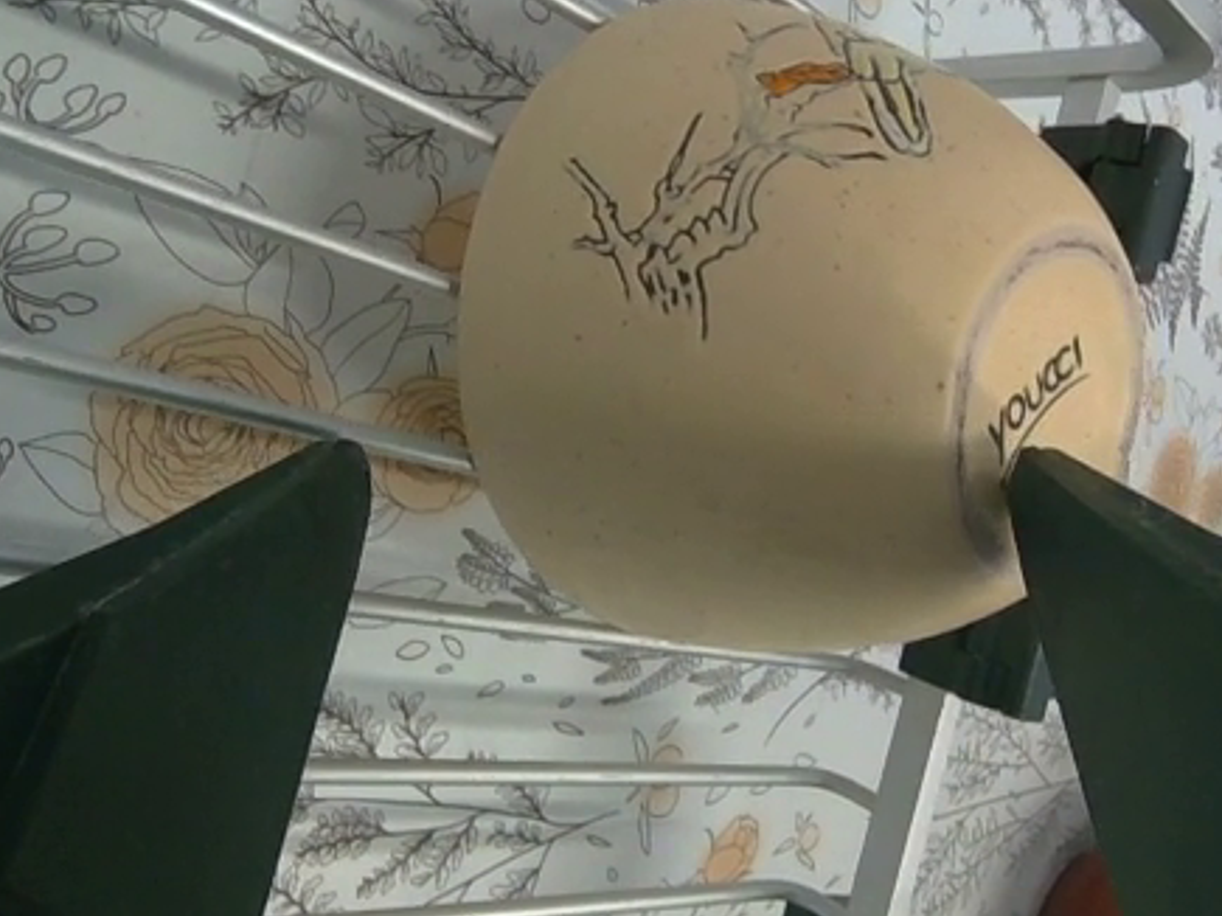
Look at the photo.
depth to the tan bowl @ column 785, row 285	5 in
width across the tan bowl @ column 785, row 285	4 in
